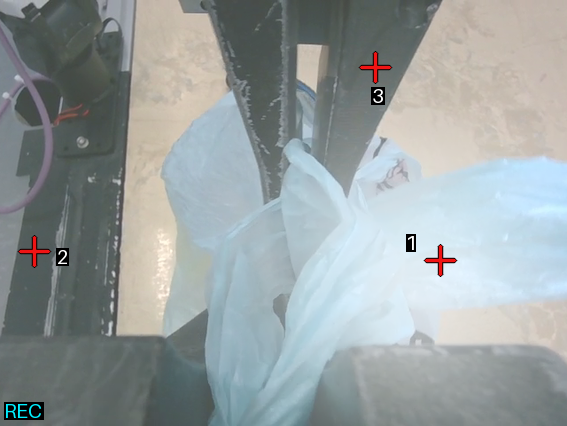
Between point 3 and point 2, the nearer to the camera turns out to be point 3.
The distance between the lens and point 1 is 11.1 centimeters.
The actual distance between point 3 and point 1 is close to 5.9 centimeters.
